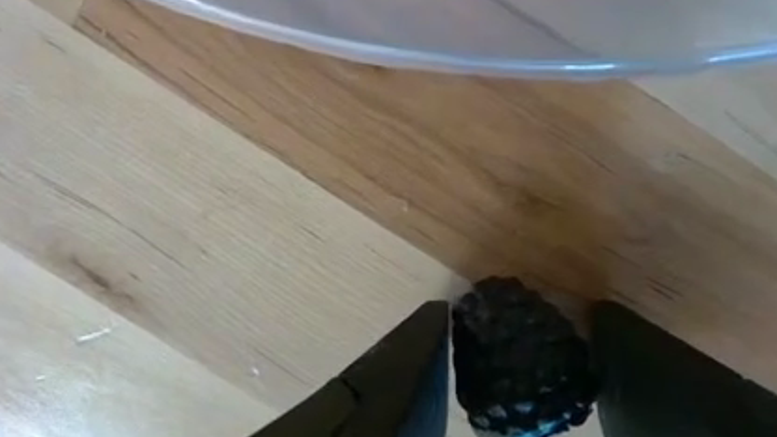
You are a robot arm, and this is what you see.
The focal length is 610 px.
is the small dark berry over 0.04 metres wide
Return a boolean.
false

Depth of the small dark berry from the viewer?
0.088 metres

